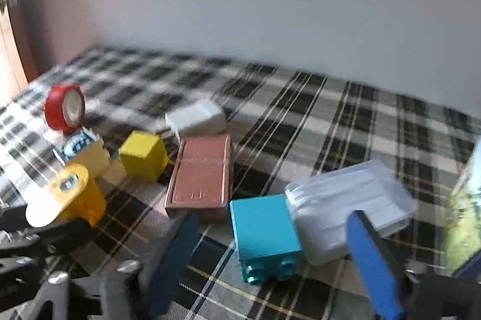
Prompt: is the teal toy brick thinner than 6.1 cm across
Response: Yes

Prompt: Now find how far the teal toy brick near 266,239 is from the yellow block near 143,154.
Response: It's about 11.1 cm.

